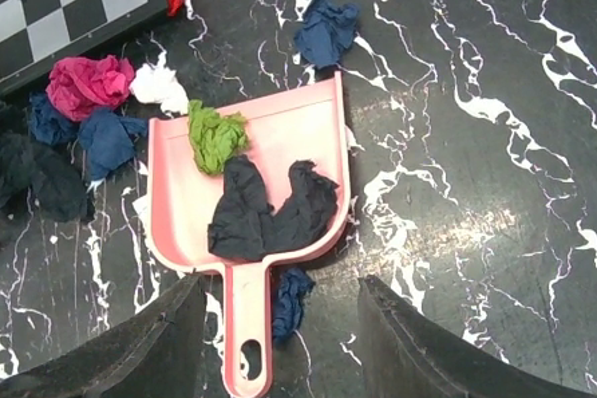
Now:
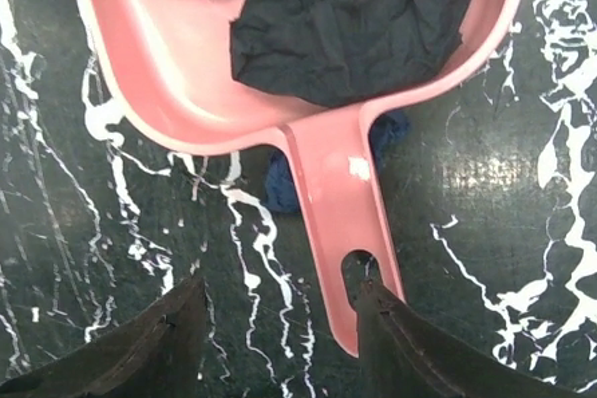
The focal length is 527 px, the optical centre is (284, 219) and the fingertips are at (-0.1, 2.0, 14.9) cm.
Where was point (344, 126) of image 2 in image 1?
[257, 269]
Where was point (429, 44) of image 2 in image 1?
[306, 230]
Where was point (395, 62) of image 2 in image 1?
[288, 238]
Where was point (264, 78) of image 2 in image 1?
[224, 250]
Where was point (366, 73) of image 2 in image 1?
[274, 243]
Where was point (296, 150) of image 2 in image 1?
[230, 279]
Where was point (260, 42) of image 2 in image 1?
[221, 232]
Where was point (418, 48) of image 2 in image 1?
[301, 232]
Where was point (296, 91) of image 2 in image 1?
[239, 254]
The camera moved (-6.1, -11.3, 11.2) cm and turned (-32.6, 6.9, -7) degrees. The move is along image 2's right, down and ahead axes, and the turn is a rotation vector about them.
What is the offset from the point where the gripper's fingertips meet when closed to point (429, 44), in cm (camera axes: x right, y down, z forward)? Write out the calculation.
Same point in image 1: (306, 230)
Lens distortion: small
Corrected for the turn = (306, 230) rotated by (32.6, -6.9, 7) degrees = (258, -104)
Disparity in x = 258 − 429 = -171 px
Pixels from centre = 258 − 284 = -26 px
Depth = (focal length × move right − pixels from centre × move ahead) ÷ disparity = (527 × (-6.1) − (-26) × 11.2) ÷ (-171) = (-3214.7 − (-291.2)) ÷ (-171) = -2923.5 ÷ (-171) = 17.1 cm
Right of the camera = (x − centre x) × depth ÷ focal length = (429 − 284) × 17.1 ÷ 527 = 4.7 cm
Down from the camera = (y − centre y) × depth ÷ focal length = (44 − 219) × 17.1 ÷ 527 = -5.7 cm
Offset = (right, down, depth) − fingertips = (4.7, -5.7, 17.1) − (-0.1, 2.0, 14.9) = (4.8, -7.7, 2.2) cm
Between the fingers? no
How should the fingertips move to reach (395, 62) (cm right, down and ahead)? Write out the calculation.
Same point in image 1: (288, 238)
Lens distortion: small
Corrected for the turn = (288, 238) rotated by (32.6, -6.9, 7) degrees = (236, -97)
Disparity in x = 236 − 395 = -159 px
Pixels from centre = 236 − 284 = -48 px
Depth = (focal length × move right − pixels from centre × move ahead) ÷ disparity = (527 × (-6.1) − (-48) × 11.2) ÷ (-159) = (-3214.7 − (-537.6)) ÷ (-159) = -2677.1 ÷ (-159) = 16.8 cm
Right of the camera = (x − centre x) × depth ÷ focal length = (395 − 284) × 16.8 ÷ 527 = 3.5 cm
Down from the camera = (y − centre y) × depth ÷ focal length = (62 − 219) × 16.8 ÷ 527 = -5.0 cm
Offset = (right, down, depth) − fingertips = (3.5, -5.0, 16.8) − (-0.1, 2.0, 14.9) = (3.6, -7.0, 1.9) cm
Between the fingers? no
